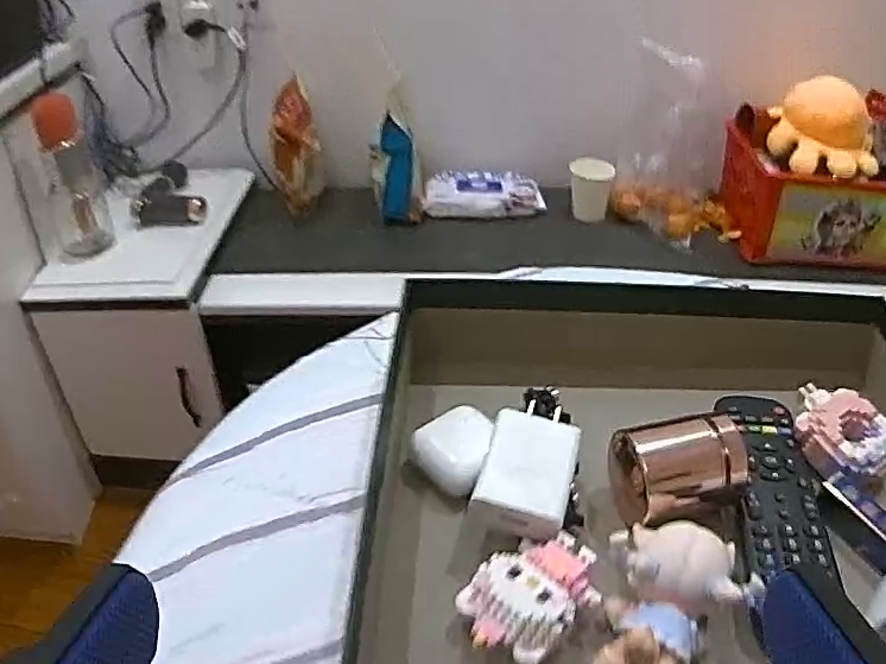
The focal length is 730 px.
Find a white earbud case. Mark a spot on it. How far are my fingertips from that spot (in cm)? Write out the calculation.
Where the fingertips would meet: pixel (452, 548), depth: about 13.1 cm
White earbud case: pixel (451, 447), depth: about 34.0 cm
Ahead = object depth - fingertip depth = 34.0 - 13.1 = 20.9 cm
Right of the fingertips: about -0.1 cm
Down from the fingertips: about 0.7 cm
Distance = sqrt(ahead^2 + right^2 + down^2) = sqrt(20.9^2 + (-0.1)^2 + 0.7^2) = 20.9 cm
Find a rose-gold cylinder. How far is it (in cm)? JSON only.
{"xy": [681, 468], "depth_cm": 30.3}
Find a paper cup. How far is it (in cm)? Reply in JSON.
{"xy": [592, 189], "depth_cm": 113.9}
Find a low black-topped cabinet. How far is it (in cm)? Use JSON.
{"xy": [532, 242], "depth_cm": 112.0}
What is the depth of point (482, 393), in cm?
39.7
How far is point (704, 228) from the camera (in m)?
1.159
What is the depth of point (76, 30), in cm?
109.0
